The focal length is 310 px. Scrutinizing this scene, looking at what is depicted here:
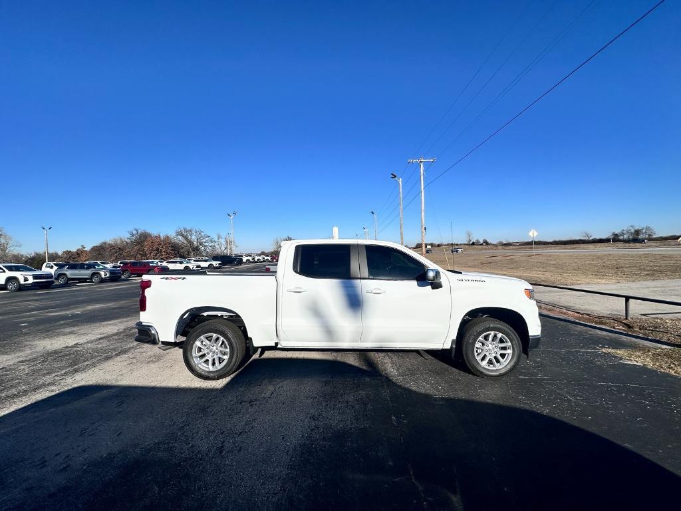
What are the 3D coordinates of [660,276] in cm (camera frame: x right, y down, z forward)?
(1763, 116, 1723)

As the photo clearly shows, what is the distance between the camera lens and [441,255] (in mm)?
64000

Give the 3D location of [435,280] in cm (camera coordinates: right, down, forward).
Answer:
(127, 33, 414)

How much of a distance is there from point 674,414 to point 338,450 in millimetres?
3552

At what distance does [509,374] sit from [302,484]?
3.42 meters

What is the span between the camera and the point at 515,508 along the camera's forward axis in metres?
2.15

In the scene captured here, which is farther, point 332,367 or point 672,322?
point 672,322

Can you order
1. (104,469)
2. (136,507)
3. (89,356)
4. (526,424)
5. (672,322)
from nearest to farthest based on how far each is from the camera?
(136,507)
(104,469)
(526,424)
(89,356)
(672,322)

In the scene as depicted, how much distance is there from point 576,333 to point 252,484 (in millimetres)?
7213

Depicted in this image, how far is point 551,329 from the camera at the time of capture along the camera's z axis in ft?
23.3

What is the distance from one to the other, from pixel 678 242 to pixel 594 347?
261 ft

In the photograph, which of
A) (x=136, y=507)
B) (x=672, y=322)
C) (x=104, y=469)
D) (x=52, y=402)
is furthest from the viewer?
(x=672, y=322)

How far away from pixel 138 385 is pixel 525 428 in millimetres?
4635

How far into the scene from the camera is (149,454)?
276cm

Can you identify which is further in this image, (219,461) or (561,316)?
(561,316)

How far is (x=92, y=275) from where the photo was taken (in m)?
27.0

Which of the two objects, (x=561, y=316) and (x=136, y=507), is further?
(x=561, y=316)

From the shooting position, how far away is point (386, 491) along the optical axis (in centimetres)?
232

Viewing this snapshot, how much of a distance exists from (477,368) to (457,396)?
0.74 m

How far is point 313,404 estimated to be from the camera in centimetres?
360

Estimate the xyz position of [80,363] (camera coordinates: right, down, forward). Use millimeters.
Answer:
(-4208, 1751, 5062)

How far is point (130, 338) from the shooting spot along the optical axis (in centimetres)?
659

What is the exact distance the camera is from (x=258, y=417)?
11.0 feet
